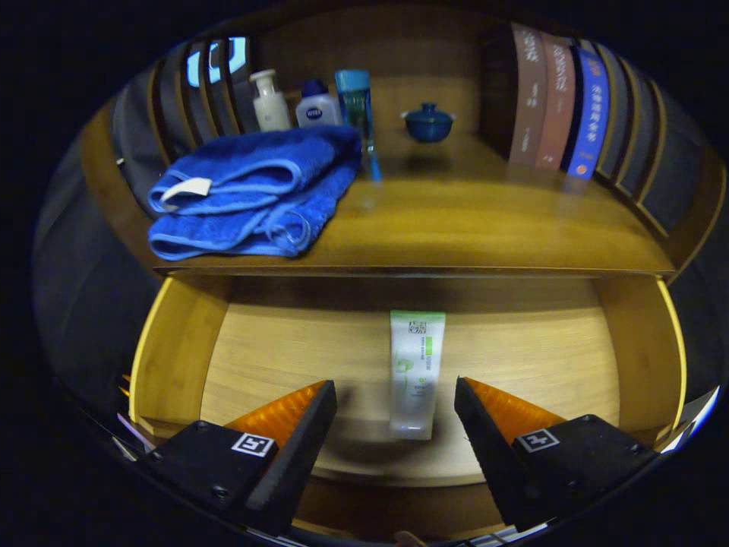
<question>For my depth test, please say which of the dark blue lidded bowl at (429, 124) and the folded towel at (257, 190) is the farther object. Answer in a sentence.</question>
<answer>My answer is the dark blue lidded bowl.</answer>
<question>Please report the distance between the lens and the countertop at (481, 227). Roughly is fine. Answer in a sentence.</question>
<answer>That's 16 centimeters.</answer>
<question>depth of the teal tumbler at (355, 102)
Roughly is fine. Answer in a sentence.</question>
<answer>The depth is 23 centimeters.</answer>
<question>Guess how far the tube at (416, 372) is from the lens. Roughly is fine. Answer in a sentence.</question>
<answer>That's 21 centimeters.</answer>
<question>Figure out whether the point at (508, 365) or the point at (485, 246) is nearer the camera. Tell me briefly.</question>
<answer>Closer: the point at (485, 246)</answer>
<question>Estimate how far from the lens the point at (528, 247) is. Roughly is fine. Answer in a sentence.</question>
<answer>I'd say 14 centimeters.</answer>
